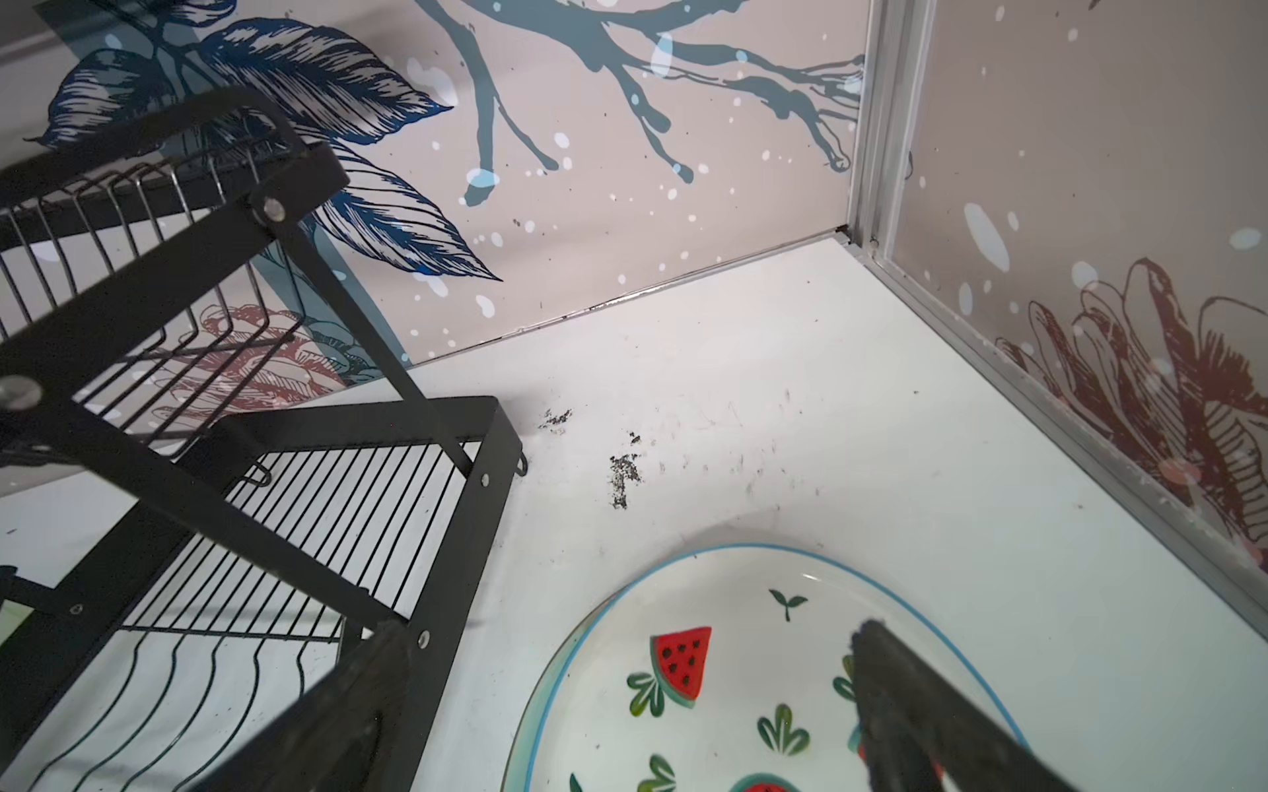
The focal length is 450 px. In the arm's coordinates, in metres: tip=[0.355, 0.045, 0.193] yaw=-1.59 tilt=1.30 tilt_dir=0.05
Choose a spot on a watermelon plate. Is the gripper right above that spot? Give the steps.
Watermelon plate: pixel (720, 610)
Spot straight below the gripper: (711, 790)
Gap right in the image ≈ 0.017 m
Gap up in the image ≈ 0.066 m
Image right, in the arm's axes = (cos(yaw), sin(yaw)) = (cos(-1.59), sin(-1.59)) = (-0.019, -1.000)
Image up, in the arm's axes = (-sin(yaw), cos(yaw)) = (1.000, -0.019)
Move = gap right · image right + gap up · image up = 0.017 · (-0.019, -1.000) + 0.066 · (1.000, -0.019) = (0.066, -0.018) m
Goal = tip + move = (0.355, 0.045) + (0.066, -0.018) = (0.421, 0.027) m
Distance to move = √(0.066² + (-0.018)²) = 0.068 m
Lined up (within 0.02 m)? 0.068 ≥ 0.02, so no
